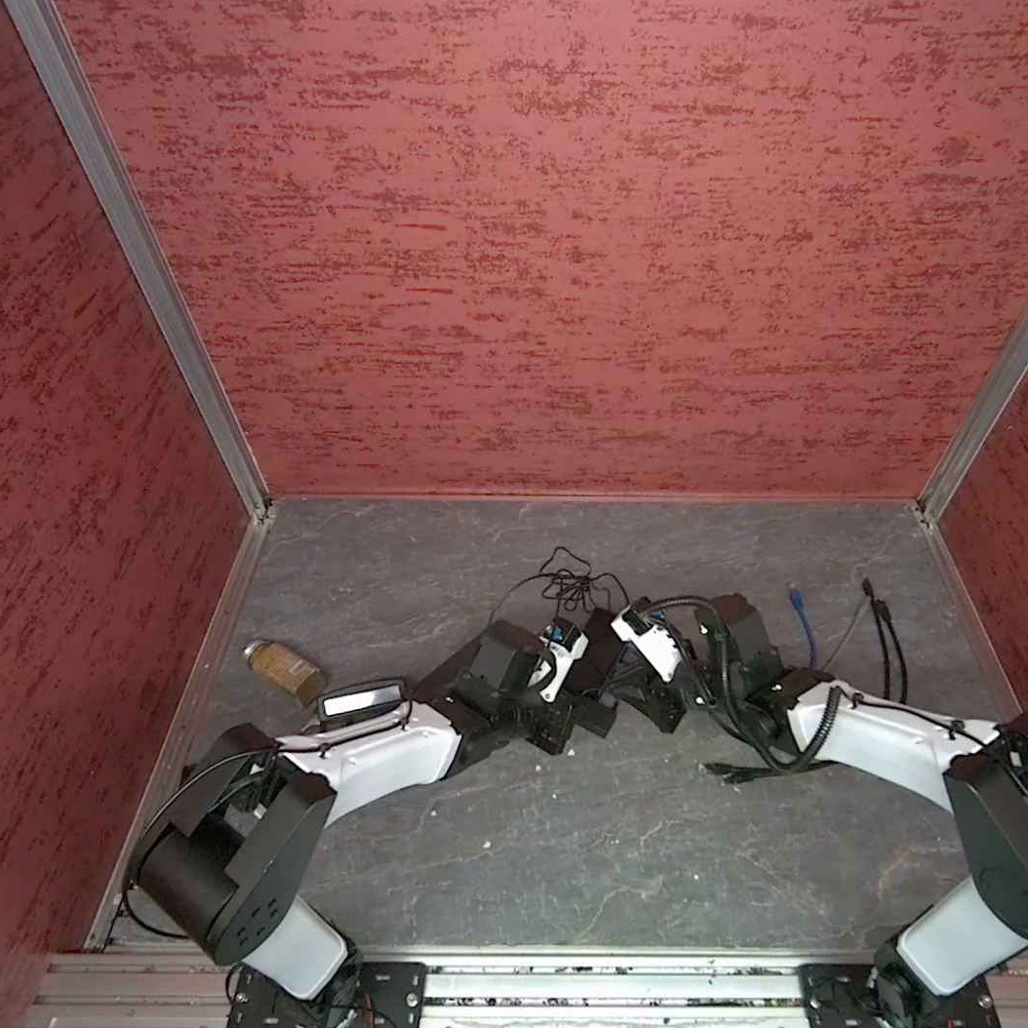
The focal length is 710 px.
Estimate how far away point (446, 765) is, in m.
0.642
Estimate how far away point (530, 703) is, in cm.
78.6
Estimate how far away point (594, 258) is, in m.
0.932
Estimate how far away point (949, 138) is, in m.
0.829
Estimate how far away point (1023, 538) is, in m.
1.047
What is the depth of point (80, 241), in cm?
82.1
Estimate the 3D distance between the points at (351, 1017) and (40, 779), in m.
0.417
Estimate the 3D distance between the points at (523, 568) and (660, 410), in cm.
33.6
